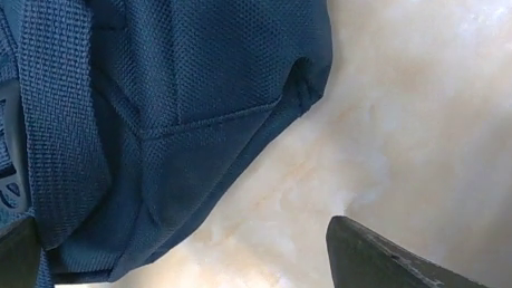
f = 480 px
**How far away from the fingertips is the bag at 63,89, in millimetres? Leave out the unit.**
56

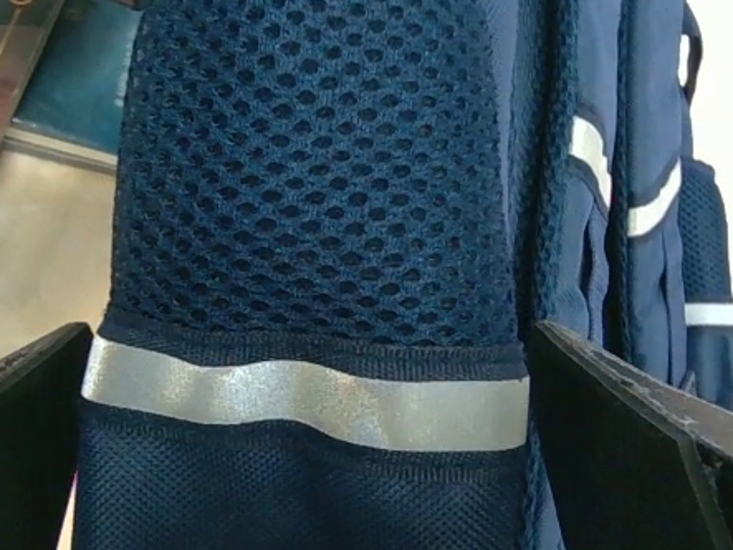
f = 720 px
**How far away from the fingertips is the bag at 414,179, in millimetres? Leave out the unit.**
47

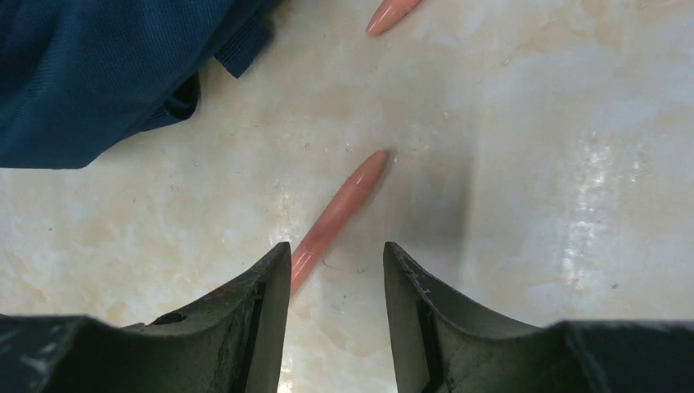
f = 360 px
**How far away from the fingertips is the orange pencil at 345,204, in millimetres? Leave out the unit.**
20

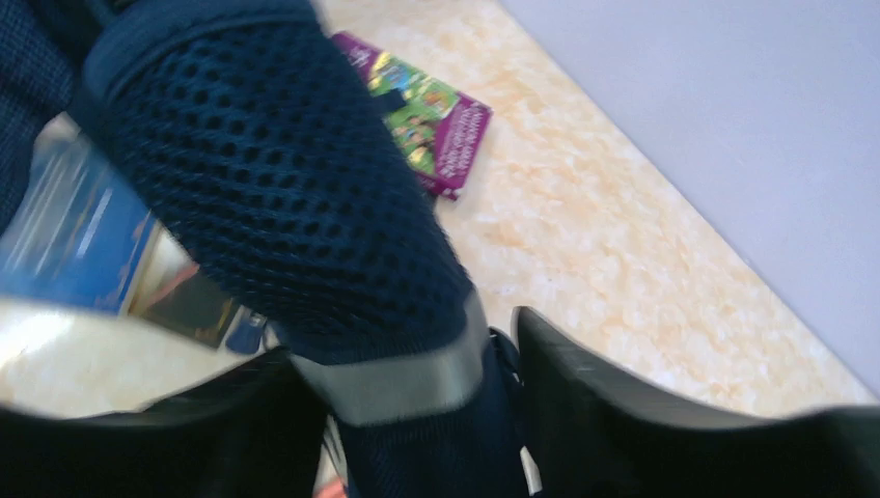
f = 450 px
**How far away from the fingertips is the blue book at 78,238, in millimetres? Leave out the unit.**
366

